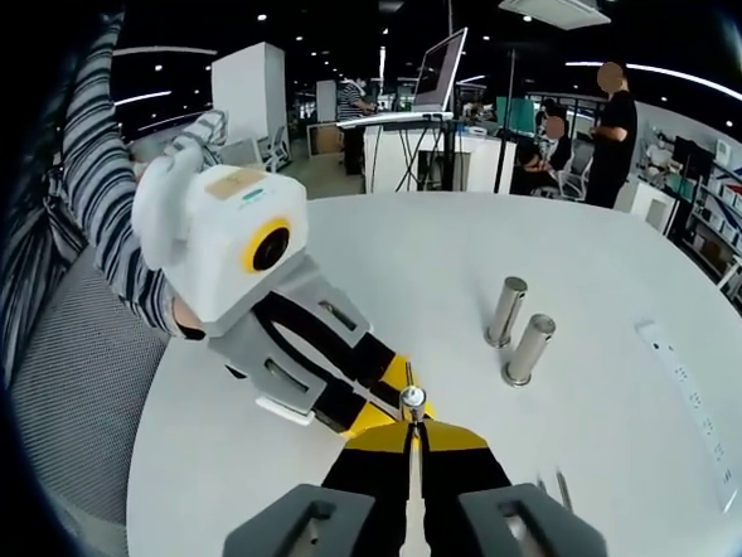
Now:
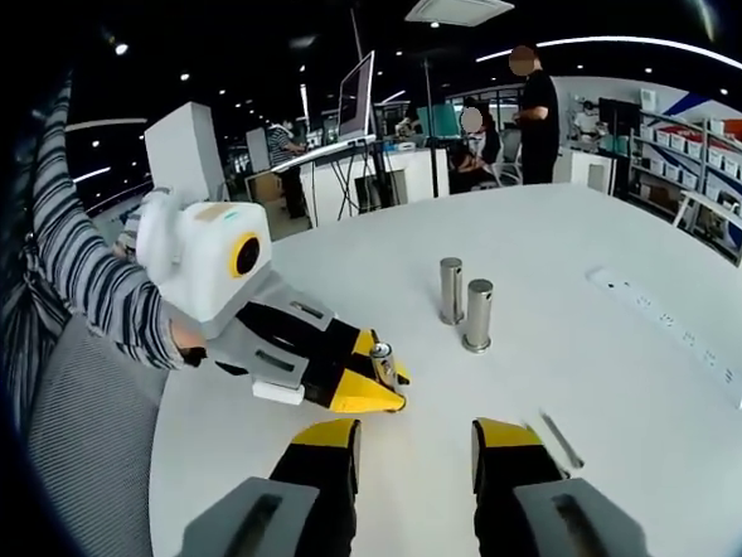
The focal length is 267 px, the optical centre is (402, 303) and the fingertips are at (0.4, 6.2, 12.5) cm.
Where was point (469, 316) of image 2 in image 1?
[519, 349]
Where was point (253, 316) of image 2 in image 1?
[272, 313]
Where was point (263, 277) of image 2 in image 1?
[293, 266]
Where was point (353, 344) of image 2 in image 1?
[383, 371]
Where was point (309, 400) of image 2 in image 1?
[321, 421]
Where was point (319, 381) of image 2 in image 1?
[333, 412]
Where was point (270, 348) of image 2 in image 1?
[283, 359]
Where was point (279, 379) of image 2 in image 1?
[286, 400]
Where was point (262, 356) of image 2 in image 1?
[273, 366]
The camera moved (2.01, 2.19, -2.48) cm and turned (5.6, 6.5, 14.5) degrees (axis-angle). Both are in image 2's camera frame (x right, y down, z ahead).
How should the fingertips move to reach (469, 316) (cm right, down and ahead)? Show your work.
Match in image 1: (519, 349)
Lens distortion: small
Corrected for the turn = (519, 349) rotated by (-5.6, -6.5, -14.5) degrees = (497, 347)
Disparity in y = 347 - 316 = 31 px
Pixels from centre = 347 - 303 = 44 px
Depth = (focal length * move down - pixels from centre * move ahead) / disparity = (267 * 2.19 - 44 * (-2.48)) / 31 = (584.73 - (-109.12)) / 31 = 693.85 / 31 = 22.4 cm
Right of the camera ~ 5.8 cm
Down from the camera ~ 1.1 cm
Offset = (right, down, depth) - fingertips = (5.8, 1.1, 22.4) - (0.4, 6.2, 12.5) = (5.4, -5.1, 9.9) cm
Between the fingers? no
